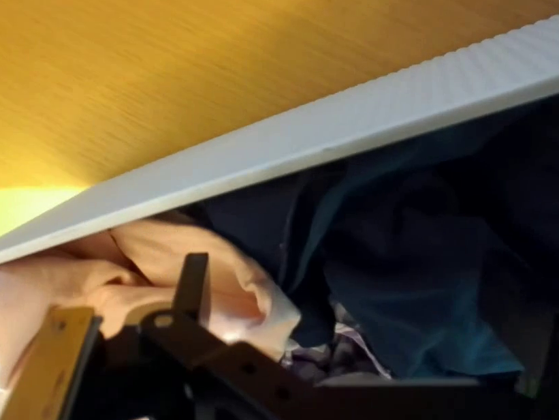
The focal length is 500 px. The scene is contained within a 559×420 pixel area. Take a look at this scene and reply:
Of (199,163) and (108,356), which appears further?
(199,163)

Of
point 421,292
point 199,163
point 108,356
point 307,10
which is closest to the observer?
point 108,356

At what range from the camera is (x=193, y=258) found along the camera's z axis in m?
0.148

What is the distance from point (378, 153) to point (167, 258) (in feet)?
0.375

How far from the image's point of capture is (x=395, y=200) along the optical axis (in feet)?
0.661

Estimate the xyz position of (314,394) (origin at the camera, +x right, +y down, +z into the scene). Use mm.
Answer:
(6, 31, 85)

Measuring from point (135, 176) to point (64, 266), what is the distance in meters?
0.084

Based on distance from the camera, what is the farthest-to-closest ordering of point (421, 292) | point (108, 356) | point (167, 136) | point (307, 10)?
1. point (167, 136)
2. point (307, 10)
3. point (421, 292)
4. point (108, 356)

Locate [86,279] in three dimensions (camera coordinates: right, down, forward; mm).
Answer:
(-95, 34, 240)

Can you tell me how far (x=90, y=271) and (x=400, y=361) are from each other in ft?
0.491

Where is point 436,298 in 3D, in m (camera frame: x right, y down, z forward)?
(0.059, 0.033, 0.191)

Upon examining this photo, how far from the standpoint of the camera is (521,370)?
0.681ft

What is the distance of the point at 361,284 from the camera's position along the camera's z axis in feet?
0.636

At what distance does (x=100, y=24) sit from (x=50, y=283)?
19.5 cm

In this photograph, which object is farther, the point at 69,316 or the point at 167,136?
the point at 167,136

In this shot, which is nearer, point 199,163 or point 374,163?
point 374,163

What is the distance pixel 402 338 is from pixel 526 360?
0.066 m

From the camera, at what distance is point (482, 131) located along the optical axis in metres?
0.201

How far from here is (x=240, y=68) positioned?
1.063 feet

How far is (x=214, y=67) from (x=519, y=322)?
0.250m

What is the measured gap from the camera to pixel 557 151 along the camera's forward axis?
8.65 inches

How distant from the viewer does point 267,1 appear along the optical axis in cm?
30.2

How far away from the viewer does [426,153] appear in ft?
0.646
